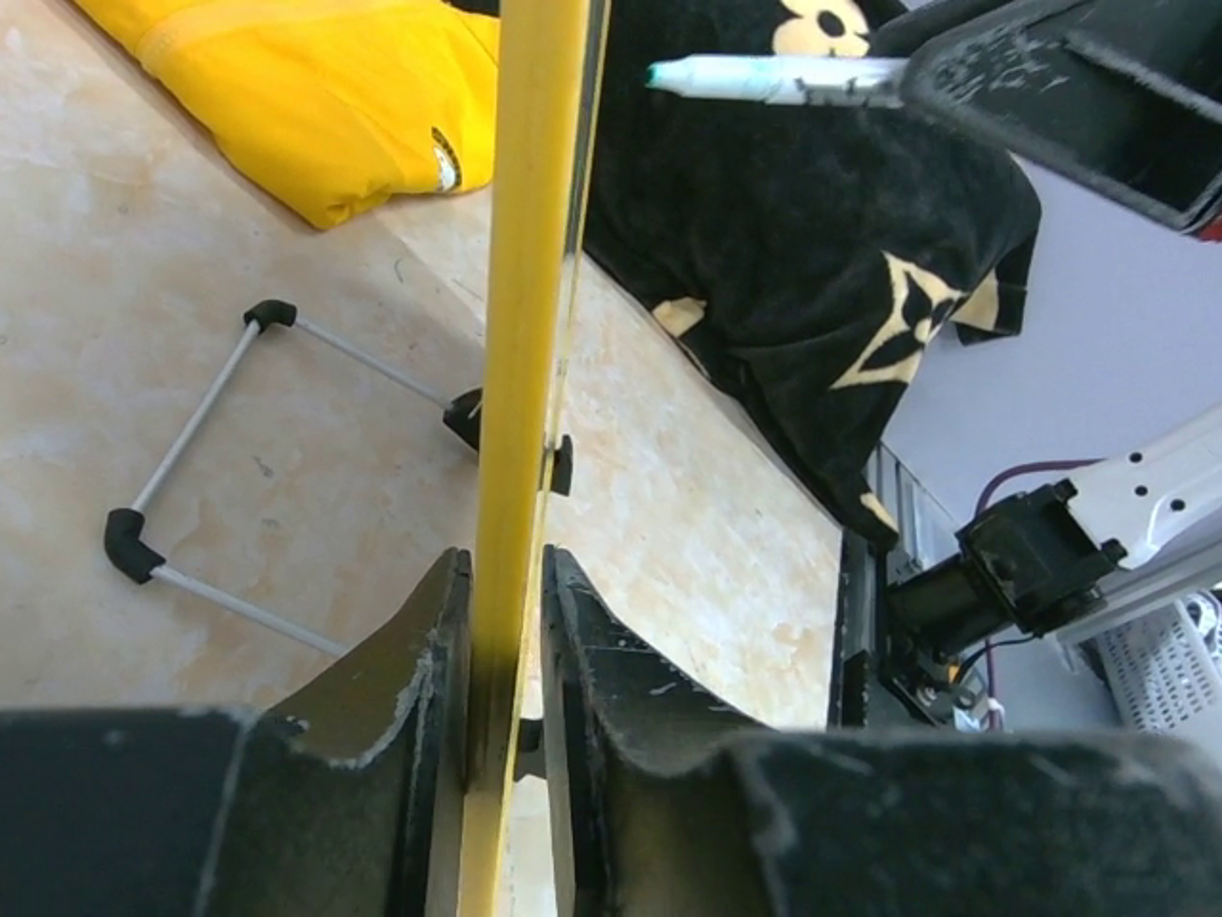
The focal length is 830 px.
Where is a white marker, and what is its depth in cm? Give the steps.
Pixel: (779, 81)
Edge pixels: (648, 76), (898, 83)
Apparent size = √((898 - 648)² + (83 - 76)²) = 250 px
True size ≈ 5.8 cm
Depth = focal length × true size / apparent size = 830 × 5.8 / 250 = 19.3 cm
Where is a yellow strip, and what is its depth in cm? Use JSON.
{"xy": [527, 157], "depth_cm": 8.0}
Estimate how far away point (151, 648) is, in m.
0.252
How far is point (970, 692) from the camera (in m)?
0.606
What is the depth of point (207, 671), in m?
0.260
